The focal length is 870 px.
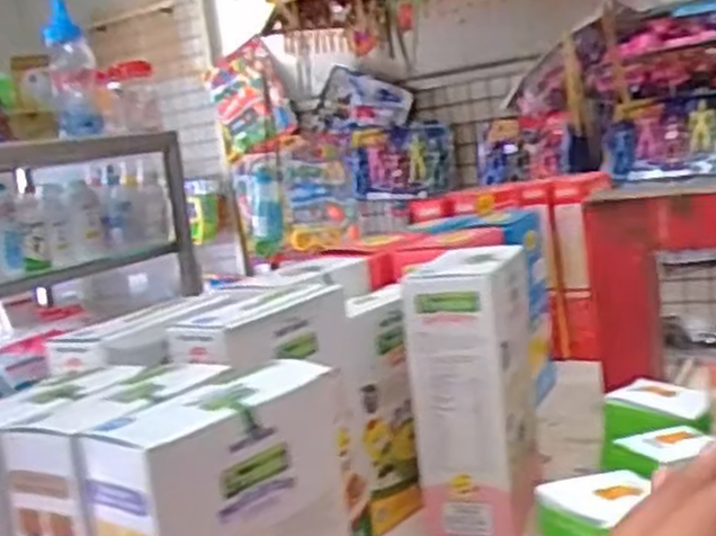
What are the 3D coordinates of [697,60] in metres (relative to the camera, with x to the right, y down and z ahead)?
(0.667, -0.409, 1.768)

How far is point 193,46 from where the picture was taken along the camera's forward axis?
8.770ft

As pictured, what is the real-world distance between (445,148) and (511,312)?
5.510 ft

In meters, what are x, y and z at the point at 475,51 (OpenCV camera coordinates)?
(0.255, -0.471, 1.923)

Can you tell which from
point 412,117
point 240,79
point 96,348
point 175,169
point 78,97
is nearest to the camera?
point 96,348

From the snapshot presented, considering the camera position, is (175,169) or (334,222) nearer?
(175,169)

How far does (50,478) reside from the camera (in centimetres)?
31.5

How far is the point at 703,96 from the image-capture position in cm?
182.5

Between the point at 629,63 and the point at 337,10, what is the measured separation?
0.628 metres

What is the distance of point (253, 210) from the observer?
2471mm

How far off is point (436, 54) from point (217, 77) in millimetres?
936

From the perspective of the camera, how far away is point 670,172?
1836 millimetres

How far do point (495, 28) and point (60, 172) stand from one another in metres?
1.124

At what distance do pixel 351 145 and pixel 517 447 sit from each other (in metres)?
1.795

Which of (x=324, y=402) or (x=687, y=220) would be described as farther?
(x=687, y=220)

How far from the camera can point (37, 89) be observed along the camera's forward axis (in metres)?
1.700

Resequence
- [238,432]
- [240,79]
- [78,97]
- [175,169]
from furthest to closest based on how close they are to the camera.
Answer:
1. [240,79]
2. [175,169]
3. [78,97]
4. [238,432]

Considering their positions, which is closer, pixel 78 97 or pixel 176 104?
pixel 78 97

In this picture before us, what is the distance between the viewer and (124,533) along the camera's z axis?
11.74 inches

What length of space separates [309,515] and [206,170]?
2407 mm

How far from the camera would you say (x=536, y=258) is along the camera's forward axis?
2.630 ft

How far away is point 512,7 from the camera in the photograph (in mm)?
1773

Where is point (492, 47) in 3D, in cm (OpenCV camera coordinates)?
(28.8, -47.3, 190.5)
